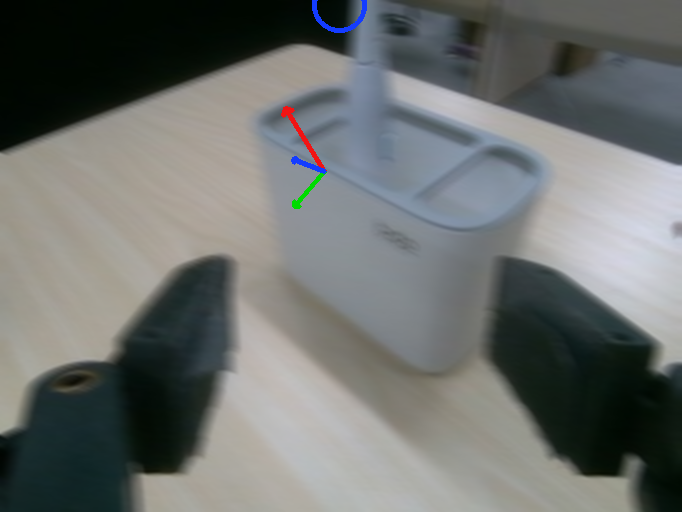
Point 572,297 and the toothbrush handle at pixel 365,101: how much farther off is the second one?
140 millimeters
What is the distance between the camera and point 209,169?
425 millimeters
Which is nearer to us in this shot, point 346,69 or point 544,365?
point 544,365
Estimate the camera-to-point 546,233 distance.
353 millimeters
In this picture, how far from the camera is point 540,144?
447 millimeters
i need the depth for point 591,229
356 millimeters
